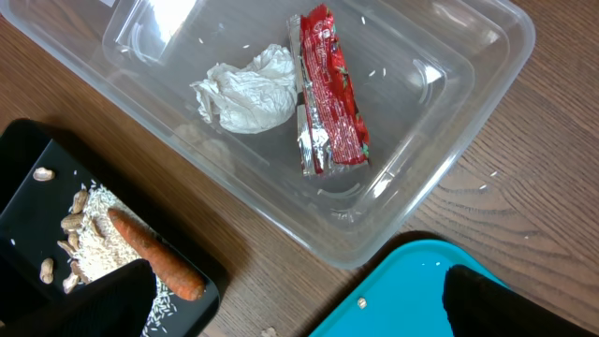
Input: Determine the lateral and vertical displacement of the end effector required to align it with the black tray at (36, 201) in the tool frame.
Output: 0.29m left and 0.11m down
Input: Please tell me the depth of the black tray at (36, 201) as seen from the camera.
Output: 0.33m
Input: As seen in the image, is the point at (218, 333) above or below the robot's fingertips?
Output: below
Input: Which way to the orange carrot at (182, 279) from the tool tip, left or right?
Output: left
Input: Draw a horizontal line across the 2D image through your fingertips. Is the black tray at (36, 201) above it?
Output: yes
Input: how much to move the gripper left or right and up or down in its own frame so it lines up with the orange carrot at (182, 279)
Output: 0.11m left and 0.15m down
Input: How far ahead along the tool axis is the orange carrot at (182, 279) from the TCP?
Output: 0.14m
